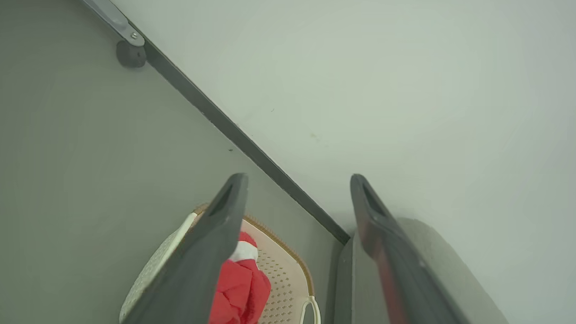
As far as I can tell, the spot at pixel (259, 262) is 533 mm from the camera.
The spot at pixel (308, 84) and the spot at pixel (117, 150) differ in depth, and the closer of them is the spot at pixel (117, 150).
Going straight from the spot at pixel (300, 251) to the spot at pixel (14, 106) covers 688 mm.
distance from the spot at pixel (308, 84) to the spot at pixel (473, 178) is roughly 498 mm
From where the picture was taken, the spot at pixel (300, 251) is about 743 mm away.
The camera sees the spot at pixel (76, 79) at a depth of 500 mm.
